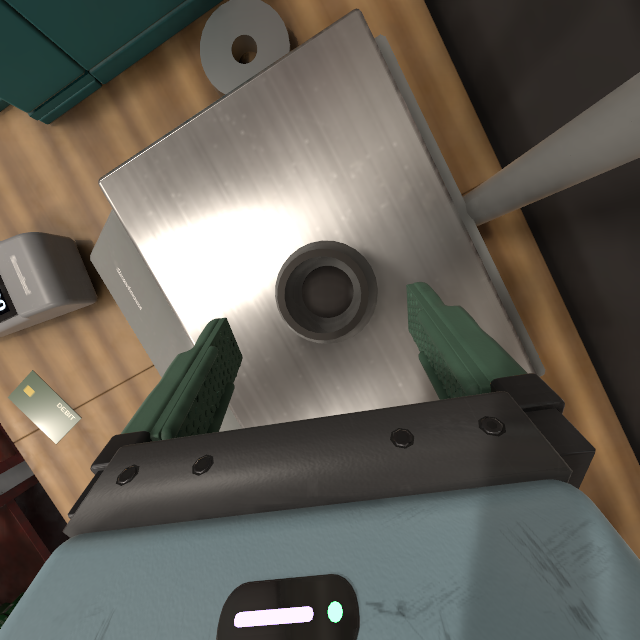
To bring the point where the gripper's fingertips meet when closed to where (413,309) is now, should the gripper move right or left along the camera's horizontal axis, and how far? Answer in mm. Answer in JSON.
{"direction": "right", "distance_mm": 45}

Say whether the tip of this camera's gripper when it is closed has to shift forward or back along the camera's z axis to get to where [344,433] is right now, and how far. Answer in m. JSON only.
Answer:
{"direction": "back", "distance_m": 0.092}

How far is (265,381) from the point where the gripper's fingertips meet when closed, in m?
0.10

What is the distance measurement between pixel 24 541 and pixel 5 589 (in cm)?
27.0

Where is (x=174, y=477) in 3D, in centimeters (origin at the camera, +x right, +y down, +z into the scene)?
(-3.1, 3.4, 6.0)

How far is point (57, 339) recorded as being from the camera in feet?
1.14

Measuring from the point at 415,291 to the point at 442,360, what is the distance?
0.04 meters

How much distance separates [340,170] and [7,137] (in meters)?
0.40

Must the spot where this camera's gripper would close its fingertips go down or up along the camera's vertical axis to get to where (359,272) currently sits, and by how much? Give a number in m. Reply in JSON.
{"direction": "up", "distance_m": 0.026}

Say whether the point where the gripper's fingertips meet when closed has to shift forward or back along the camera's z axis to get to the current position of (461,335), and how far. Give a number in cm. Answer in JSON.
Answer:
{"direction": "back", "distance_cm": 5.6}

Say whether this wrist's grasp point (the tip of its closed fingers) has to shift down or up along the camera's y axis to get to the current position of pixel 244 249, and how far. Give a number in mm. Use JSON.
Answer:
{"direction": "up", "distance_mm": 56}

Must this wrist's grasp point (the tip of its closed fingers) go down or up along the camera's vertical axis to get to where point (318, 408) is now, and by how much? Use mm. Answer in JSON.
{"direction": "down", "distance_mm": 70}

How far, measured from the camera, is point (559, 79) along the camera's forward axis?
8.22 inches

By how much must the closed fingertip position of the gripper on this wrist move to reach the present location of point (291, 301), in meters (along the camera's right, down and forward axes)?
(-0.016, -0.013, 0.013)

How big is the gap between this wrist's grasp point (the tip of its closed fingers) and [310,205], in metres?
0.10

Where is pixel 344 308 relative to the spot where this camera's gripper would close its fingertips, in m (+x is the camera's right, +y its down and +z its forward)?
(0.019, -0.011, 0.063)

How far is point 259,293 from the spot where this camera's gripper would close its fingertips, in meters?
0.08

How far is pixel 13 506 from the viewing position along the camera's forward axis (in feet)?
3.89

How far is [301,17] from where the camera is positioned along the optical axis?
287 millimetres

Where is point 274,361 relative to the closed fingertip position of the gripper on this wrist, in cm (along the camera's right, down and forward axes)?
(-3.6, 3.1, 7.1)
